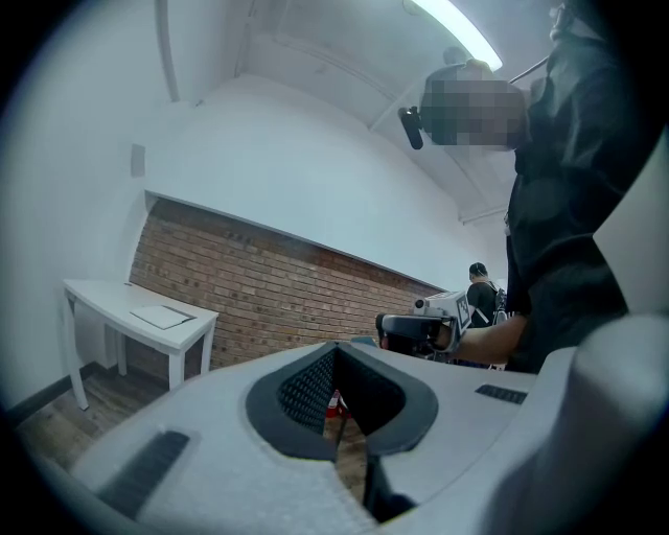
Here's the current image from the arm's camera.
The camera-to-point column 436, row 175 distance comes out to 2.03 meters.
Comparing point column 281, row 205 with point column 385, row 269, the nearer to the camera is point column 281, row 205.
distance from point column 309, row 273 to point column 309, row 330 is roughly 0.47 meters
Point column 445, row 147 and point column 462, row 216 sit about 1.41 meters from each other.
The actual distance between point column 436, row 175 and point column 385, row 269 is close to 1.90 meters.
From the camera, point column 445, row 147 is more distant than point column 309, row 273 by 0.34 meters.
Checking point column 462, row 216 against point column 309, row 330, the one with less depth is point column 309, row 330.
